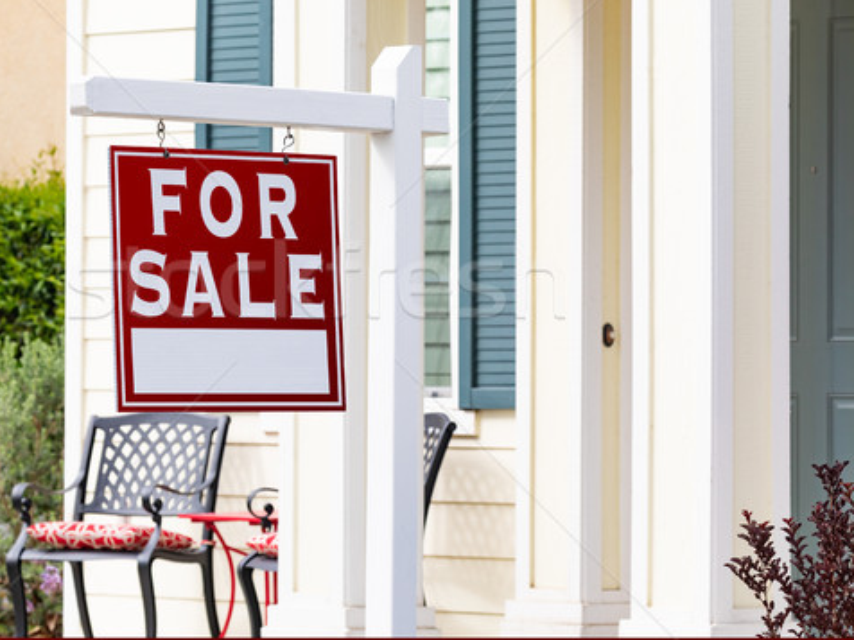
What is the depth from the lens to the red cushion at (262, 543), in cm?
1146.9
